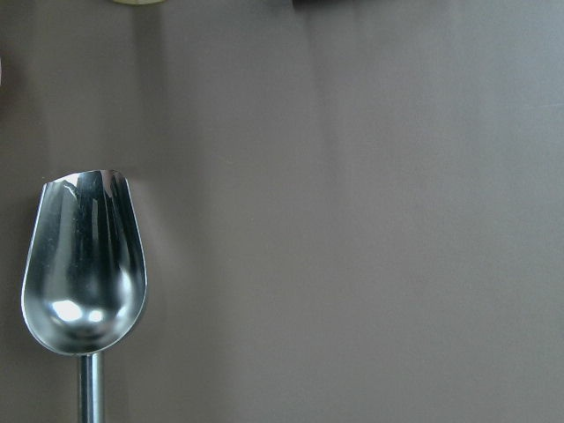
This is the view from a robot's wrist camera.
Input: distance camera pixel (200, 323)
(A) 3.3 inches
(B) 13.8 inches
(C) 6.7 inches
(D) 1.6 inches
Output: B
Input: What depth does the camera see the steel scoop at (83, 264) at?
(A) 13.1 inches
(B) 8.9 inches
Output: A
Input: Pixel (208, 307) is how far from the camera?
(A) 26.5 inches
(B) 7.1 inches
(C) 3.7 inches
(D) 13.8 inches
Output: D
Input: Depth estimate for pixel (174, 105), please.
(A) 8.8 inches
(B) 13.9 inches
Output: B
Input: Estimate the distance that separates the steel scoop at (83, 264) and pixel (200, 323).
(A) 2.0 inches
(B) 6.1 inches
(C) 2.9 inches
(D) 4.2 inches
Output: D
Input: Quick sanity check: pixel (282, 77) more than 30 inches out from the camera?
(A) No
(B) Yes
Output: A
